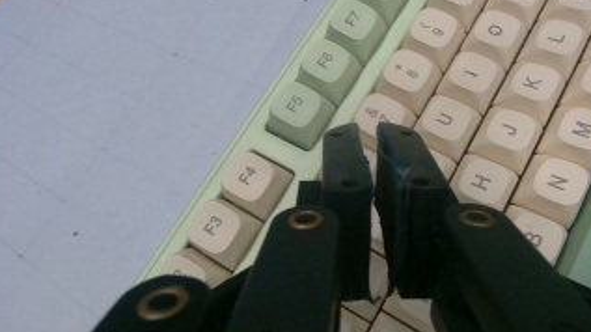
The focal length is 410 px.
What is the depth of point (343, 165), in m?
0.09
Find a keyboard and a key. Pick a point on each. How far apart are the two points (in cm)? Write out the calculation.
Keyboard: pixel (554, 66), depth: about 13.0 cm
Key: pixel (258, 179), depth: about 12.8 cm
Offset in the image plane: about 10.2 cm
Depth offset = 13.0 - 12.8 = 0.2 cm
Straight-line distance = sqrt(offset in the image plane^2 + depth offset^2) = sqrt(10.2^2 + 0.2^2) = 10.2 cm
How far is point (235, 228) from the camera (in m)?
0.12
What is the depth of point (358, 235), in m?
0.09
